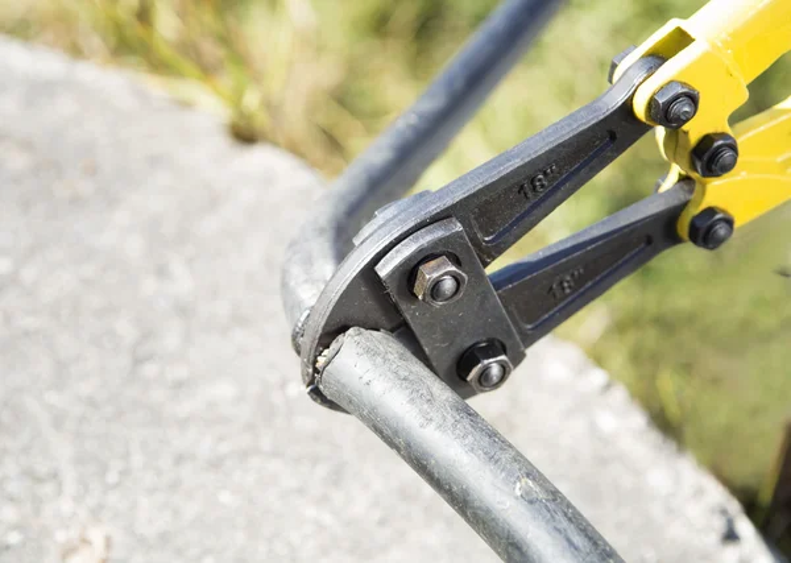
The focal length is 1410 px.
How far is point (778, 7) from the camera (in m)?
0.386
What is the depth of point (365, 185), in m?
0.459
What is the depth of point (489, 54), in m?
0.508
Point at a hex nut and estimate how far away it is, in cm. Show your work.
Location: (485, 365)
Edge pixels: (462, 377), (505, 355)
Size in pixels = √((505 − 462)² + (377 − 355)²) = 48 px
True size ≈ 1.4 cm
Distance from the camera = focal length × true size ÷ size in pixels = 1410 × 1.4 ÷ 48 = 41.1 cm
